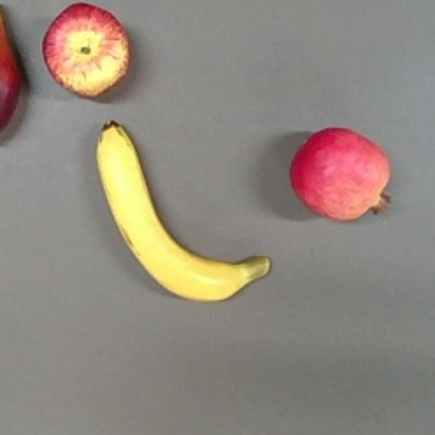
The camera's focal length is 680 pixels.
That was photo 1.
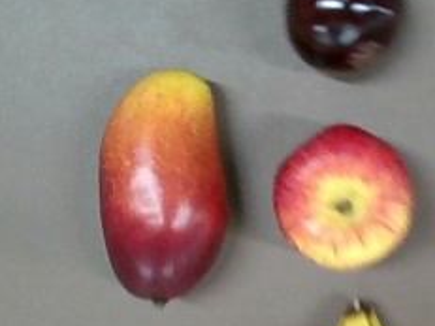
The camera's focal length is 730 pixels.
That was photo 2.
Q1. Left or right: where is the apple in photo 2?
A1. right

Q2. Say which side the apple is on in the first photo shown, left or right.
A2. left

